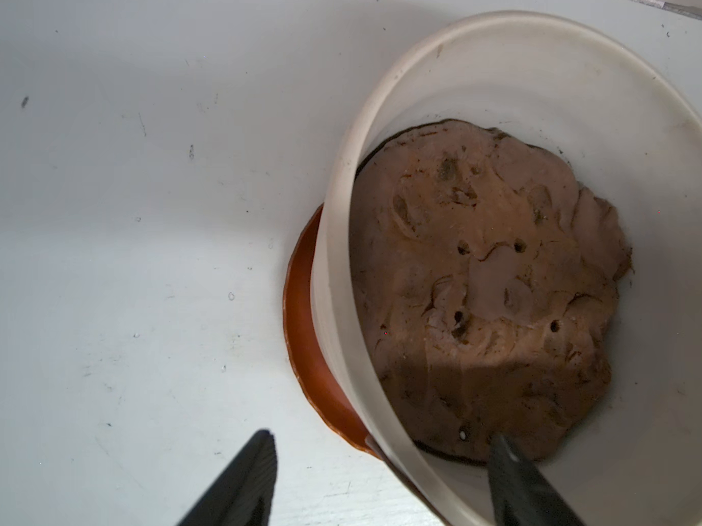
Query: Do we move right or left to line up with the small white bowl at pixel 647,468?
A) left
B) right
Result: B
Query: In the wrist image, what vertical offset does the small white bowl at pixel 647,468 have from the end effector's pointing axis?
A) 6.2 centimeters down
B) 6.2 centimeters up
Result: A
